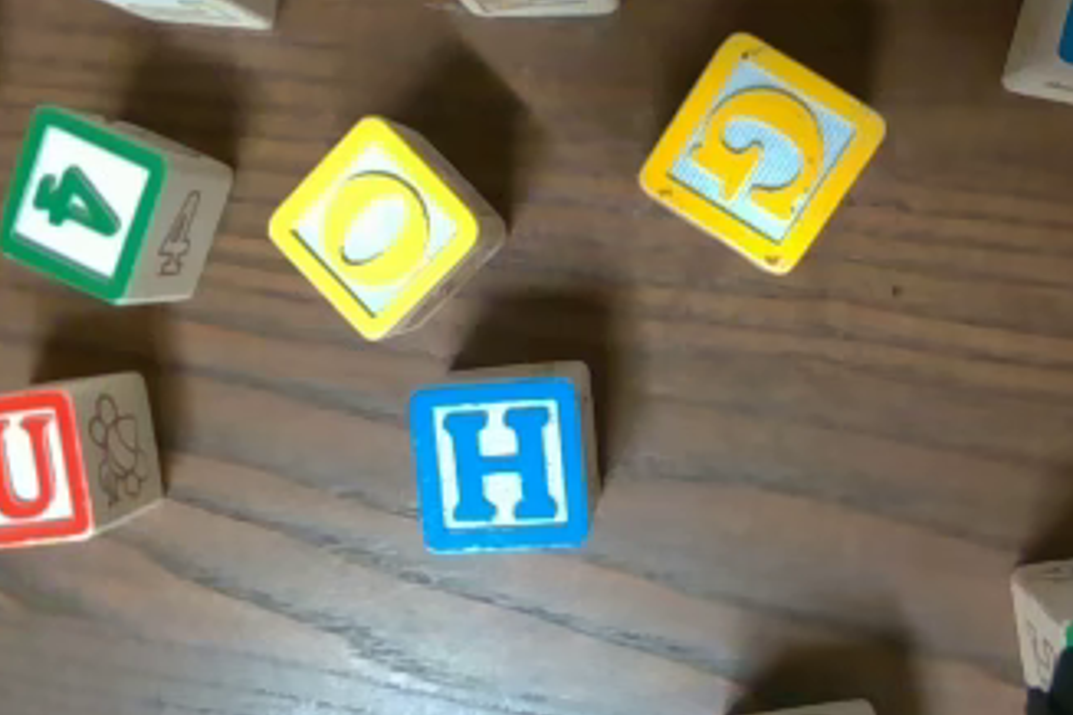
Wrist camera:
Query: will need to grip the yellow cube @ (772, 139), how wide is it
Measure in cm.
Result: 3.0 centimeters
Query: What's the camera's distance to the yellow cube @ (772, 139)? Measure in cm.
Result: 17.5 centimeters
